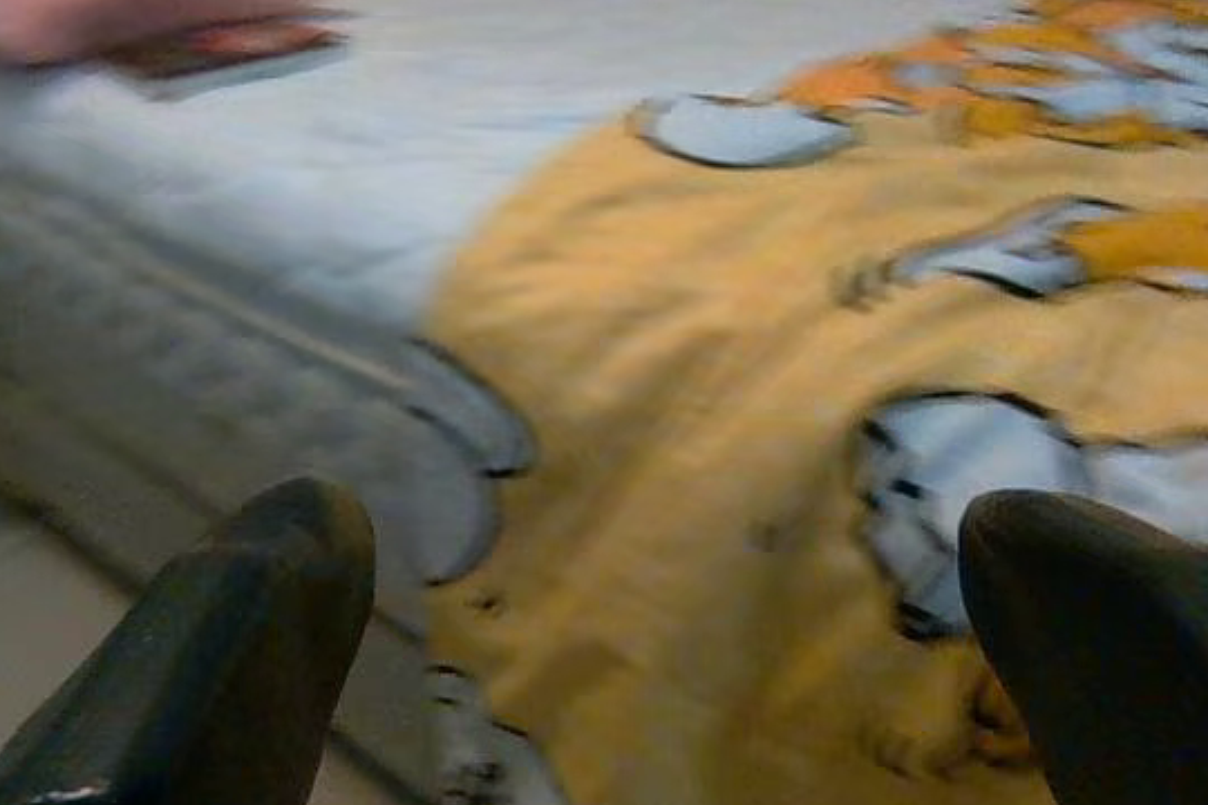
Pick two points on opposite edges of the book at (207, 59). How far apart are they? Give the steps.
Actual size ≈ 19.9 cm
Endpoints: (123, 78), (335, 31)
Apparent size = √((335 - 123)² + (78 - 31)²) = 217 px
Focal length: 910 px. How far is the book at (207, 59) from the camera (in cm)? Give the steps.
Distance from the camera = focal length × actual size / apparent size = 910 × 19.9 / 217 = 83.5 cm
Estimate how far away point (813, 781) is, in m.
0.385
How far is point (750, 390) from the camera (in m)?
0.390
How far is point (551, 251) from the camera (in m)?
0.486
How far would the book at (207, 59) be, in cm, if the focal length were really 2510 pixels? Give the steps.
Distance from the camera = focal length × actual size / apparent size = 2510 × 19.9 / 217 = 230.2 cm
